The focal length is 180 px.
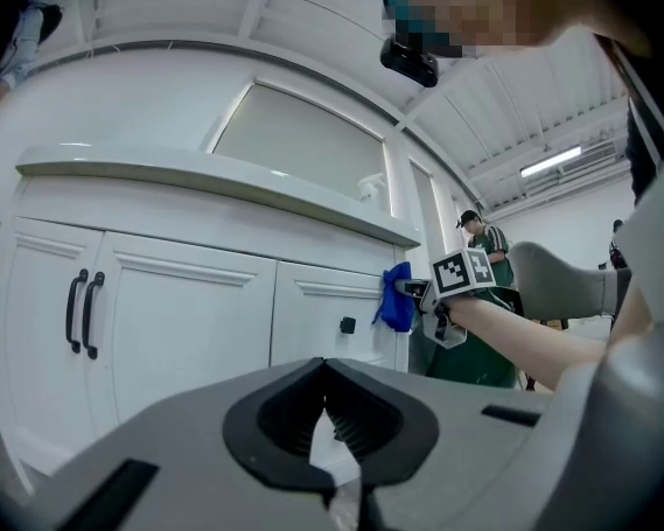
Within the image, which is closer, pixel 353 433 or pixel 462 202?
pixel 353 433

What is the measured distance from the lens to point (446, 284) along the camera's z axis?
24.8cm

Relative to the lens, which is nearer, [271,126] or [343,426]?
[343,426]

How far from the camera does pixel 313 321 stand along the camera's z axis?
29.7 cm

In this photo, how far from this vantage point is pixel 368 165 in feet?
5.292

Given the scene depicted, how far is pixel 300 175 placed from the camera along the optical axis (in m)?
1.147

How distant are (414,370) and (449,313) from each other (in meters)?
1.021

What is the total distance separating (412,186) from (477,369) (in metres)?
1.684

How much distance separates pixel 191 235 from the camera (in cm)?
22.2

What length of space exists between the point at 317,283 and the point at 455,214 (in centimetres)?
308.2

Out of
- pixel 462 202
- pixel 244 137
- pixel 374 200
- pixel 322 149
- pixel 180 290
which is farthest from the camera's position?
pixel 462 202

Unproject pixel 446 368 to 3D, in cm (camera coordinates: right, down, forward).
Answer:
(65.5, 57.1, 81.0)

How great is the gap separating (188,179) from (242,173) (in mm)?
86

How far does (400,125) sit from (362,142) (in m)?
0.684

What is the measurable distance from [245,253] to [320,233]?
145mm

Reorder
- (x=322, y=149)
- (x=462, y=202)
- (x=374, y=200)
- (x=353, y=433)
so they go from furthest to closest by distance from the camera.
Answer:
(x=462, y=202)
(x=322, y=149)
(x=374, y=200)
(x=353, y=433)

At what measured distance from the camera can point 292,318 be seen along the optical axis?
27.8cm

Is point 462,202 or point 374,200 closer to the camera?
point 374,200

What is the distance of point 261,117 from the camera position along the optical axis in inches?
42.98

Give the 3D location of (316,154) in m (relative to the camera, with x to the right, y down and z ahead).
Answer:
(-0.113, -0.882, 1.277)

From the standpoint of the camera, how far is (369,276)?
38.4cm

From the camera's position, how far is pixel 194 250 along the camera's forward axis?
0.220 m

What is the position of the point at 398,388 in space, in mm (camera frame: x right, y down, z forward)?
(31, 55, 67)
